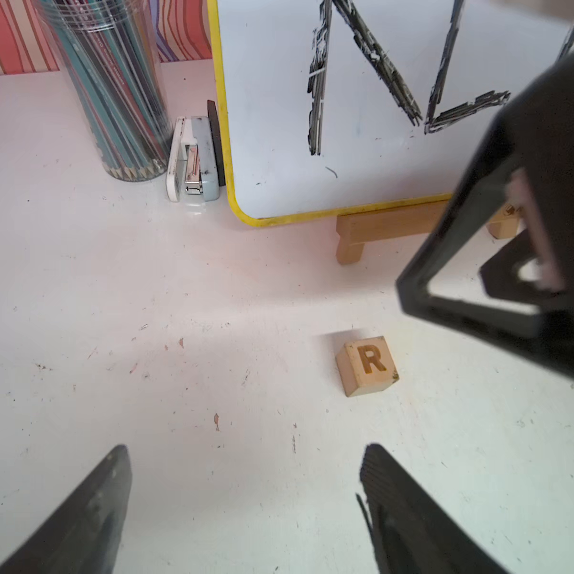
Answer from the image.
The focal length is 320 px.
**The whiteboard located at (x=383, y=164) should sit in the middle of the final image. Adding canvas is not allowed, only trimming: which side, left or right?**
Left

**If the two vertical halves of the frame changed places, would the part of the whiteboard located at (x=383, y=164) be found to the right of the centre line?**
No

